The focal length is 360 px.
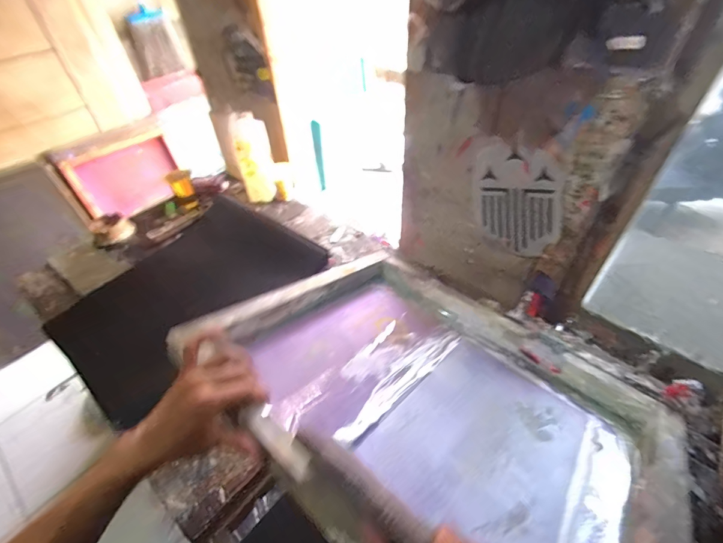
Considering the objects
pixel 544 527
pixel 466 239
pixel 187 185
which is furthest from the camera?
pixel 187 185

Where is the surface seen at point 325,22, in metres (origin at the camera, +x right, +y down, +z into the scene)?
(-0.105, -0.733, 1.067)

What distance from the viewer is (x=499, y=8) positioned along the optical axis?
402 mm

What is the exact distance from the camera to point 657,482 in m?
0.42

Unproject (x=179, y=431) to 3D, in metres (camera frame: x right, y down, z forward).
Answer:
(-0.182, 0.160, 0.363)

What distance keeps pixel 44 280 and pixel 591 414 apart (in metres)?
1.15

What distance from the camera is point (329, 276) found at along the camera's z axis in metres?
0.65

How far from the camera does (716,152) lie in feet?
5.25

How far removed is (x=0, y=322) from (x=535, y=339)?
193.3 cm

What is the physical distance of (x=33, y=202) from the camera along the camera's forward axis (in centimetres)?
122.4

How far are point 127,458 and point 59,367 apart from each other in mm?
1430

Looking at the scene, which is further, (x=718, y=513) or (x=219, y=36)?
(x=219, y=36)

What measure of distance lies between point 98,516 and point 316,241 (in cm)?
66.7

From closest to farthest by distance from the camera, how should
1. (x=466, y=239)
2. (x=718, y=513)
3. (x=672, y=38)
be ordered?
(x=672, y=38)
(x=718, y=513)
(x=466, y=239)

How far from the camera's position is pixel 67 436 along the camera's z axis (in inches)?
52.67

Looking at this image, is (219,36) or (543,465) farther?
(219,36)

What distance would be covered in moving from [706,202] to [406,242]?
5.809 feet

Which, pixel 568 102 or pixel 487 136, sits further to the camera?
pixel 487 136

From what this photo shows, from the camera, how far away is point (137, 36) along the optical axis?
5.763ft

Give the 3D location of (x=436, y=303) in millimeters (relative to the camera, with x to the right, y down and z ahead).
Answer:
(143, 61, 692)

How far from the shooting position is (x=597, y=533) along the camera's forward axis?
0.39 m

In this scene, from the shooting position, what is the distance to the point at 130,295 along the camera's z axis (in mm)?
845

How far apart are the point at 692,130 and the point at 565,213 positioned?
158.8 cm
